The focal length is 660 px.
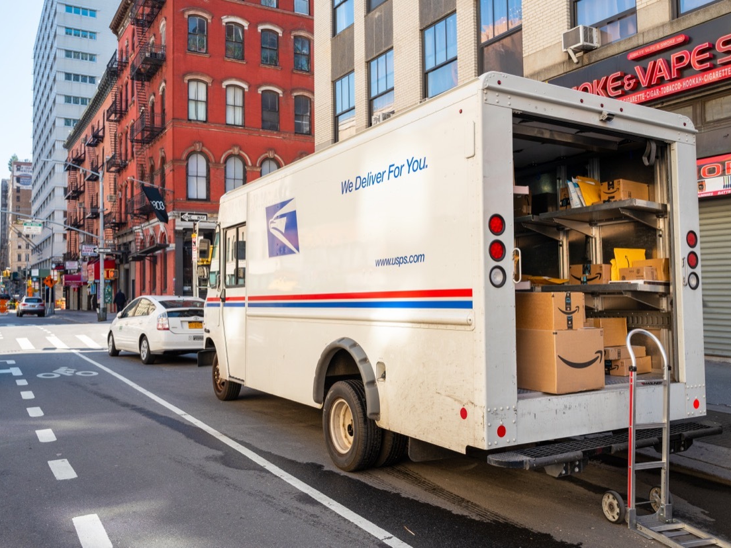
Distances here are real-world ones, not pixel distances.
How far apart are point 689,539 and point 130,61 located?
46.1m

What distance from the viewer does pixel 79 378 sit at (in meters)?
12.6

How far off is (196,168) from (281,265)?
3124cm

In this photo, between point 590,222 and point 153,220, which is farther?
point 153,220

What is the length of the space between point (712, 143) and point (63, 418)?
35.2 ft

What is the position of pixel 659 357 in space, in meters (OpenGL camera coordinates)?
(2.61, -0.74, -5.91)

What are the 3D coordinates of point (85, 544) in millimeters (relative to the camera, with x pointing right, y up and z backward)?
(-1891, -1824, -4475)

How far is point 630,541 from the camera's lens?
4478 mm

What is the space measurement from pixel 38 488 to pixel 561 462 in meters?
4.36

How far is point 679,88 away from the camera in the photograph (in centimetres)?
1107

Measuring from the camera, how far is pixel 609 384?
5.39m

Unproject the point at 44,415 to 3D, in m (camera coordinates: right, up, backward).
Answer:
(-4.32, -1.91, -8.92)

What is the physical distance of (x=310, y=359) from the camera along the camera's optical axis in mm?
6768

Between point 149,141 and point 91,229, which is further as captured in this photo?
point 91,229

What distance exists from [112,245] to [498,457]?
47.2 metres

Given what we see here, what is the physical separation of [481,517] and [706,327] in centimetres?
833

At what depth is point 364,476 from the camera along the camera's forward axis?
597 centimetres

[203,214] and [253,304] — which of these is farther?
[203,214]

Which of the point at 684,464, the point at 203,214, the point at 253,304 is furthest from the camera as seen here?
the point at 203,214

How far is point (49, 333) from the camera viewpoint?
26.3m

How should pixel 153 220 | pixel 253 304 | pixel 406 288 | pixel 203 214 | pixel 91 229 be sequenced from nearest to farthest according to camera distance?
pixel 406 288 < pixel 253 304 < pixel 203 214 < pixel 153 220 < pixel 91 229

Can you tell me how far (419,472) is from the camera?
6.11m

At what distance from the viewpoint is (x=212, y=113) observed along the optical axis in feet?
123
